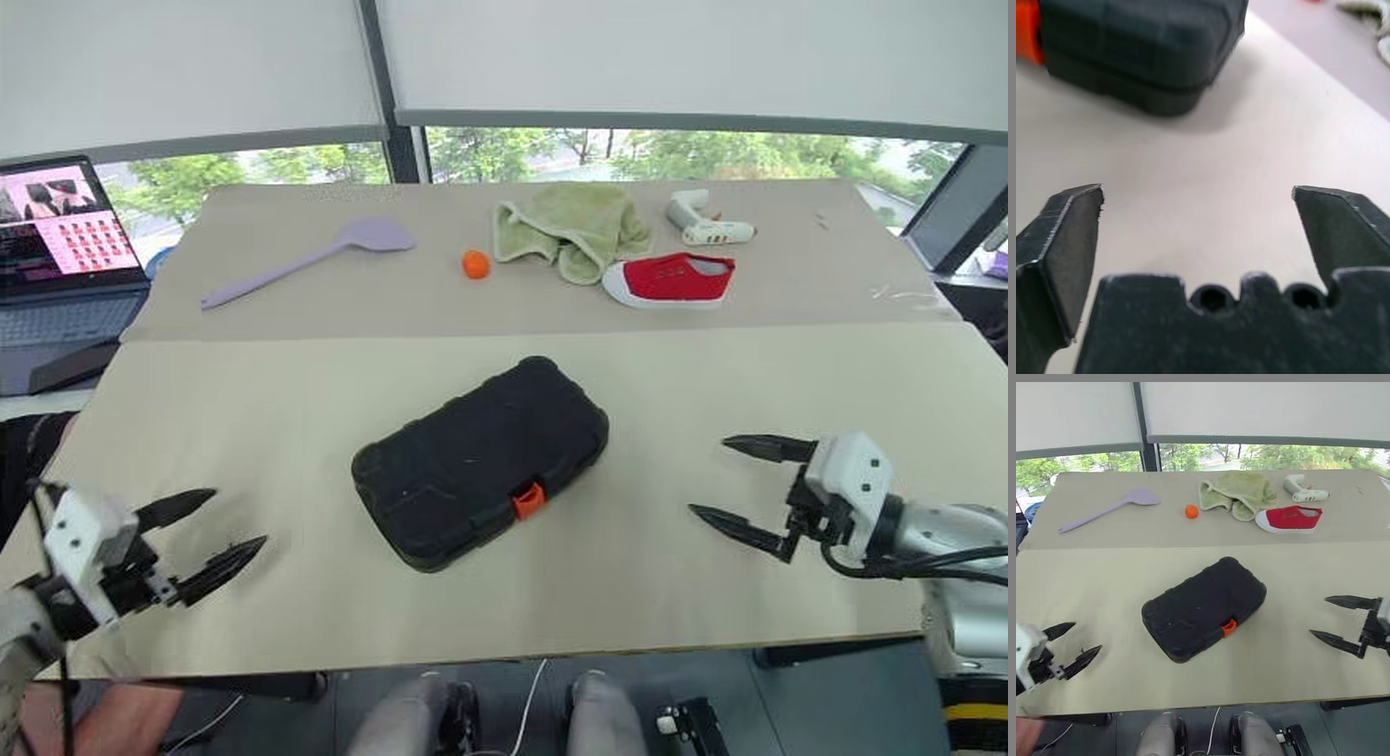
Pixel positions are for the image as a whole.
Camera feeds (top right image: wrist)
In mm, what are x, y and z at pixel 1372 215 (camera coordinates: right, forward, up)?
(39, 74, -7)

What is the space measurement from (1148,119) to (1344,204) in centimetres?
13.0

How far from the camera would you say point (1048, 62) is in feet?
0.560

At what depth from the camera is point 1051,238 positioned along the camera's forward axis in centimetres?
6.2

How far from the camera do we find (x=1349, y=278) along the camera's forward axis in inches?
2.33

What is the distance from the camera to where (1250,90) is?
0.224 metres

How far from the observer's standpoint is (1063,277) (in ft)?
0.212

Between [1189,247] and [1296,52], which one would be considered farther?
[1296,52]

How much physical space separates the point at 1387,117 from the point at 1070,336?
276 millimetres

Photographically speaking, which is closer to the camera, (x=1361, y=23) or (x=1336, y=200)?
(x=1336, y=200)

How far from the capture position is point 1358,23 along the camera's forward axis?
37.4 centimetres

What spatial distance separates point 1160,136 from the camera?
0.176m

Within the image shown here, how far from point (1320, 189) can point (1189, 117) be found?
117mm

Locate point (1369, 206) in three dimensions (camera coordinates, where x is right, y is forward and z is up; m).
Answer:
(0.040, 0.076, -0.005)

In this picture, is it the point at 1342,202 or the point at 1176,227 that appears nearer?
the point at 1342,202

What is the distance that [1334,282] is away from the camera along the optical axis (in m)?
0.060

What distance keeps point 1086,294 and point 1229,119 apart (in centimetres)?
14.9
